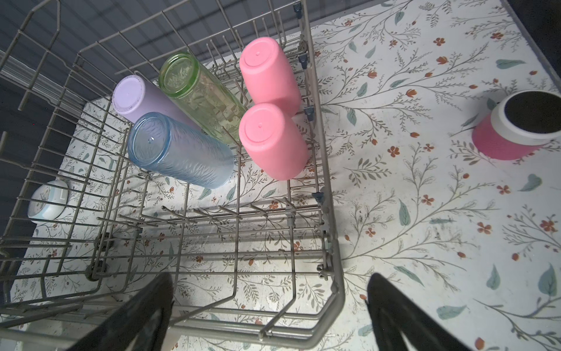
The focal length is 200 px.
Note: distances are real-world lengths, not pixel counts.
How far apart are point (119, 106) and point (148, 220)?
0.235 metres

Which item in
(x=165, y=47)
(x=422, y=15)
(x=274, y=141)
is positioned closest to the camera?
(x=274, y=141)

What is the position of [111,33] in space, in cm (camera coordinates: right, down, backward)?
(-41.7, -33.8, -51.5)

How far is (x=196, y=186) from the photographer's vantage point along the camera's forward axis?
1.371 feet

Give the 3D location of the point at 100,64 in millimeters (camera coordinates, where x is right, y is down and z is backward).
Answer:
(-518, -305, -599)

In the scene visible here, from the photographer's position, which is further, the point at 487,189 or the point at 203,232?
the point at 203,232

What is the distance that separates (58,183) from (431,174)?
34.21 inches

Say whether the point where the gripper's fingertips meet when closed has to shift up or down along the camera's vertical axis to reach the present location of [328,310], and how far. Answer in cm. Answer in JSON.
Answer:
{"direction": "down", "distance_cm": 4.2}

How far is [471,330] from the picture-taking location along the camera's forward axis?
0.219 m

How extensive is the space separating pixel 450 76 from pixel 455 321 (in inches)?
12.95

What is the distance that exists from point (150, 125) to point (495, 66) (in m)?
0.506

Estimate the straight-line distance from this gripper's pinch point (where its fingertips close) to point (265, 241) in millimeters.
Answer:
241

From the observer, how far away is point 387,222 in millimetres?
280

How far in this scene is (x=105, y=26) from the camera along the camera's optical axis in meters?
0.499

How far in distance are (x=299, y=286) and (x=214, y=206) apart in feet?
0.668

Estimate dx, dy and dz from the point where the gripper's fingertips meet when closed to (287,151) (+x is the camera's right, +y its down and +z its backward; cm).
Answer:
(2.2, -7.3, -14.6)

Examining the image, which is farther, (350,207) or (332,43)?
(332,43)

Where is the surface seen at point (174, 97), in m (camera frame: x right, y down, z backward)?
(-0.125, -0.090, -0.257)

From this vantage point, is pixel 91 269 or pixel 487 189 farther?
pixel 91 269

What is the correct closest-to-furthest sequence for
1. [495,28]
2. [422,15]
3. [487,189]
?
[487,189], [495,28], [422,15]

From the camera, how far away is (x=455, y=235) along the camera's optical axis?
0.250 meters

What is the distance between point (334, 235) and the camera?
15.5 centimetres

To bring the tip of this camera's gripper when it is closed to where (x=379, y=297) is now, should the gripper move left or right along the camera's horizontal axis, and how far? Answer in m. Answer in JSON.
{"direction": "right", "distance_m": 0.047}

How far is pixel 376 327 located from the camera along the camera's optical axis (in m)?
0.086

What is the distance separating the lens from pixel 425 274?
248 mm

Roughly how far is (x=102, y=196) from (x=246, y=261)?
16.74 inches

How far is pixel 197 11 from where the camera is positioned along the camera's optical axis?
0.472m
